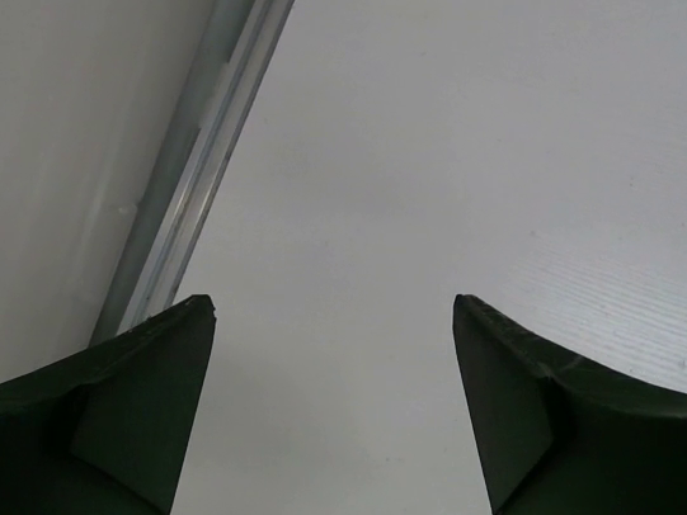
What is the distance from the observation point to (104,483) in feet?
0.285

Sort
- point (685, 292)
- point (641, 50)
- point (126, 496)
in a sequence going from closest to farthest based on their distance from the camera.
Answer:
point (126, 496), point (685, 292), point (641, 50)

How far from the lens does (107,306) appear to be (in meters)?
0.469

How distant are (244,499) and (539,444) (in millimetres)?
333

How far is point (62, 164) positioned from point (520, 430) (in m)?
0.393

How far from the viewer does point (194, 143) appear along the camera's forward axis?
471 millimetres

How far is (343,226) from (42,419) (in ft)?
1.074

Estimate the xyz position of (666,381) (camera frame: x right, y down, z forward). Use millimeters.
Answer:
(221, 85, 335)

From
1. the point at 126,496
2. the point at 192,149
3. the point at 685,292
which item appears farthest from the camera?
the point at 192,149

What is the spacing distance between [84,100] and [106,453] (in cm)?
36.7

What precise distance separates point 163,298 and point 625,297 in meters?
0.364

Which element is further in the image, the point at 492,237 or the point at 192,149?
the point at 192,149

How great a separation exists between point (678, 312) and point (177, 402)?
35.2 centimetres

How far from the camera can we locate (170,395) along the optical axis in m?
0.117

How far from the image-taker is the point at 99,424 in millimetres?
85

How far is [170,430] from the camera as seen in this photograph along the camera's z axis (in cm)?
11.7

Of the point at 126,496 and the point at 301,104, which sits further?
the point at 301,104

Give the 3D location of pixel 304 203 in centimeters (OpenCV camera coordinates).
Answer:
(-3.2, -4.3, 40.0)

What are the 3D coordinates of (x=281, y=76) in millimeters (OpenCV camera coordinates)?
(-53, -156, 425)

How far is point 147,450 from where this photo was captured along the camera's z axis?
104mm

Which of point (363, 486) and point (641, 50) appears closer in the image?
point (363, 486)

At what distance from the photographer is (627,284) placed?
350mm

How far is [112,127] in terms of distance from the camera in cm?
41.8
